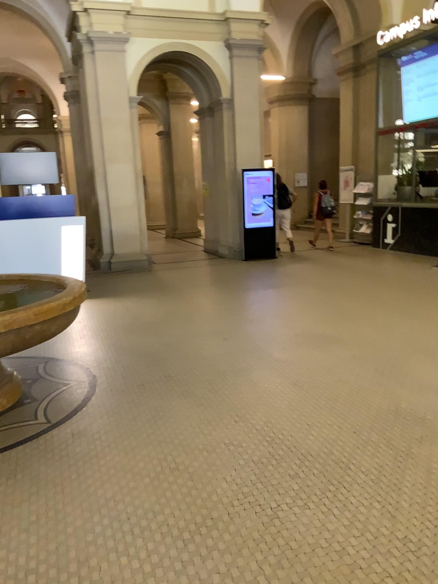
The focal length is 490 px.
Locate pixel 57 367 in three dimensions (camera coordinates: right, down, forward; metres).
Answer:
(-1.38, 0.65, 4.12)

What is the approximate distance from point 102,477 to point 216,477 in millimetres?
602

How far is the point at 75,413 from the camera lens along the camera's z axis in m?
3.32

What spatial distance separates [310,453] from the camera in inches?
105

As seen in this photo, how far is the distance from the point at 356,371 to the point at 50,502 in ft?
7.88

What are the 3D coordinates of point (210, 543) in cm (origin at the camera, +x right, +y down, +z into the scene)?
(-4, 106, 205)

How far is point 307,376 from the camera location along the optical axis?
3.76 metres

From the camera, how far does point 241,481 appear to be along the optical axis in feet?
8.05

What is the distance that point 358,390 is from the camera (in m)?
3.48

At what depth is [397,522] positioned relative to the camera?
2115 millimetres

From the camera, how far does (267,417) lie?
3.12 meters

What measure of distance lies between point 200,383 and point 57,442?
116 cm

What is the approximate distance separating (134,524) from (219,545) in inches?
16.1

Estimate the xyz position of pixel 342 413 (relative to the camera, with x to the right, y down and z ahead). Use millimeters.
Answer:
(787, 789, 3141)

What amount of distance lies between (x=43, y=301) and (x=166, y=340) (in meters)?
1.82

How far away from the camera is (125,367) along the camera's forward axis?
4.10 m

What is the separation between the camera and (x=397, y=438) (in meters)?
2.81

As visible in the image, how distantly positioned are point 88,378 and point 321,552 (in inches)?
95.1
